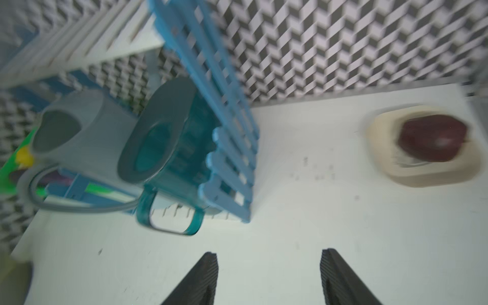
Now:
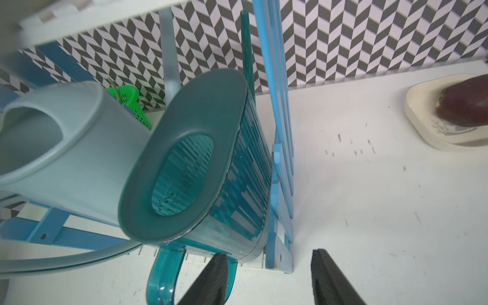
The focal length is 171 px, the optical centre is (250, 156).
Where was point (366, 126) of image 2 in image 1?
[333, 149]
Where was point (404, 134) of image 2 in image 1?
[365, 161]
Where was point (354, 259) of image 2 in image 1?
[295, 277]
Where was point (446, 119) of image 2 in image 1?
[405, 150]
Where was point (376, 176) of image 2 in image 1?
[329, 202]
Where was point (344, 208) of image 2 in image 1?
[296, 230]
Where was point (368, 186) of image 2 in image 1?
[320, 211]
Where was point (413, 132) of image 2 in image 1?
[374, 159]
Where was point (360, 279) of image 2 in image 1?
[296, 295]
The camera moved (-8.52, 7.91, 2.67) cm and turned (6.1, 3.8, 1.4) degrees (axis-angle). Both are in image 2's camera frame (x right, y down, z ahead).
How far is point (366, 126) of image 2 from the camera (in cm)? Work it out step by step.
Match in image 1: (333, 149)
Lens distortion: small
Corrected for the turn = (333, 149) rotated by (-6.1, -3.8, -1.4) degrees = (319, 165)
Parallax in x = 319 − 366 = -47 px
Pixels from centre = 319 − 250 = 69 px
Depth = (focal length × move right − pixels from centre × move ahead) / parallax = (171 × (-8.52) − 69 × 2.67) / (-47) = (-1456.92 − 184.23) / (-47) = -1641.15 / (-47) = 34.9 cm
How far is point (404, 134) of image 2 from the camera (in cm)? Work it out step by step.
Match in image 1: (365, 161)
Lens distortion: small
Corrected for the turn = (365, 161) rotated by (-6.1, -3.8, -1.4) degrees = (350, 176)
Parallax in x = 350 − 404 = -54 px
Pixels from centre = 350 − 250 = 100 px
Depth = (focal length × move right − pixels from centre × move ahead) / parallax = (171 × (-8.52) − 100 × 2.67) / (-54) = (-1456.92 − 267) / (-54) = -1723.92 / (-54) = 31.9 cm
